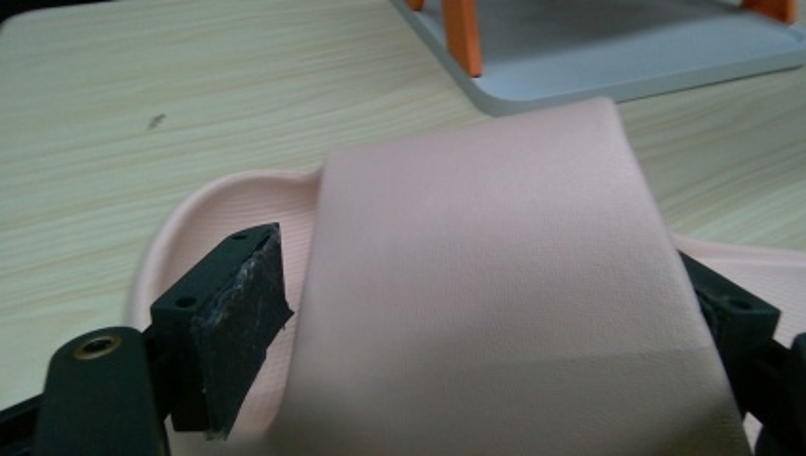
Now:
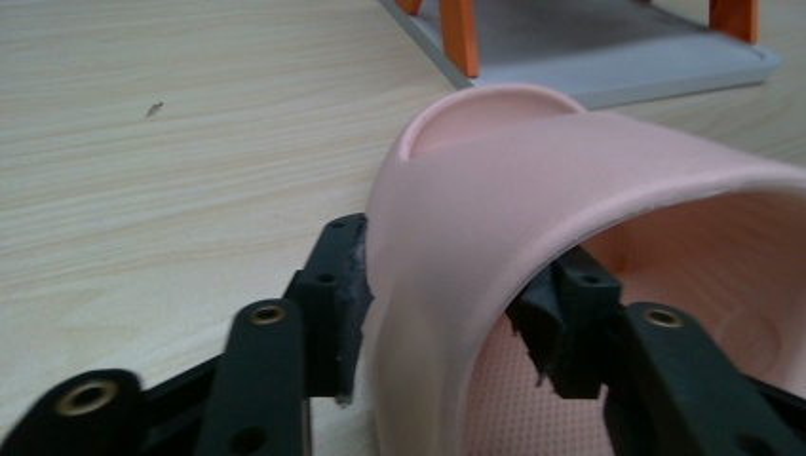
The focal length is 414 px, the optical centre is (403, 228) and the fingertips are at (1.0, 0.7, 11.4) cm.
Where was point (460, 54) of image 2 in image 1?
[463, 52]
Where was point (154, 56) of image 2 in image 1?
[159, 65]
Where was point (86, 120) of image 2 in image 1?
[91, 135]
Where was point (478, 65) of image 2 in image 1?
[481, 63]
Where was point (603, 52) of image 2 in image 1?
[619, 41]
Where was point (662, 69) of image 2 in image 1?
[683, 58]
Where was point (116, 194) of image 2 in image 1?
[115, 211]
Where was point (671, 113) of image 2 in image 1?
[696, 104]
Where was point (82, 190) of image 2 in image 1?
[83, 208]
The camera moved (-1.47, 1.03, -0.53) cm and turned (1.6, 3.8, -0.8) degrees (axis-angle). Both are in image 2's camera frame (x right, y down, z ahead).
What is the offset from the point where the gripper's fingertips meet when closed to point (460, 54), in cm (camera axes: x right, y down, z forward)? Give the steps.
In image 1: (463, 52)
Lens distortion: small
With the camera's turn undone = (463, 52) rotated by (-1.6, -3.8, 0.8) degrees = (437, 67)
Parallax in x = 437 - 460 = -23 px
Pixels from centre = 437 - 403 = 34 px
Depth = (focal length · move right - pixels from centre · move ahead) / parallax = (414 · (-1.47) - 34 · (-0.53)) / (-23) = (-608.58 - (-18.02)) / (-23) = -590.56 / (-23) = 25.7 cm
Right of the camera = (x - centre x) · depth / focal length = (460 - 403) · 25.7 / 414 = 3.5 cm
Down from the camera = (y - centre y) · depth / focal length = (54 - 228) · 25.7 / 414 = -10.8 cm
From the fingertips = (right, down, depth) - fingertips = (3.5, -10.8, 25.7) - (1.0, 0.7, 11.4) = (2.5, -11.5, 14.3) cm
Is that point where the fingertips would close? no
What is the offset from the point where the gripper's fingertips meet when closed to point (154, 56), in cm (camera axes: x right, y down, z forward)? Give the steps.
In image 1: (159, 65)
Lens distortion: small
With the camera's turn undone = (159, 65) rotated by (-1.6, -3.8, 0.8) degrees = (126, 68)
Parallax in x = 126 - 154 = -28 px
Pixels from centre = 126 - 403 = -277 px
Depth = (focal length · move right - pixels from centre · move ahead) / parallax = (414 · (-1.47) - (-277) · (-0.53)) / (-28) = (-608.58 - 146.81) / (-28) = -755.39 / (-28) = 27.0 cm
Right of the camera ≈ -16.4 cm
Down from the camera ≈ -11.4 cm
From the fingertips = (right, down, depth) - fingertips = (-16.4, -11.4, 27.0) - (1.0, 0.7, 11.4) = (-17.4, -12.1, 15.6) cm
Is that point where the fingertips would close? no
